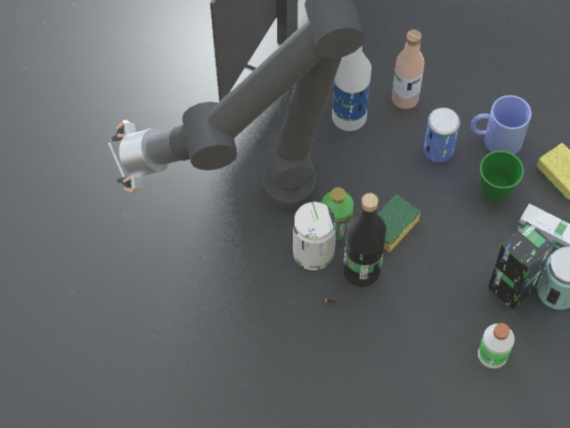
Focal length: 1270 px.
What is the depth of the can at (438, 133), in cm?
258.0
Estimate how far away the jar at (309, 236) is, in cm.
251.0
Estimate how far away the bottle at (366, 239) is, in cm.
247.3
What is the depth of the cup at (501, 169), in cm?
267.0
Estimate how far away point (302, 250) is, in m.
2.54
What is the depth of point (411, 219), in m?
2.62
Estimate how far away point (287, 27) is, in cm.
279.7
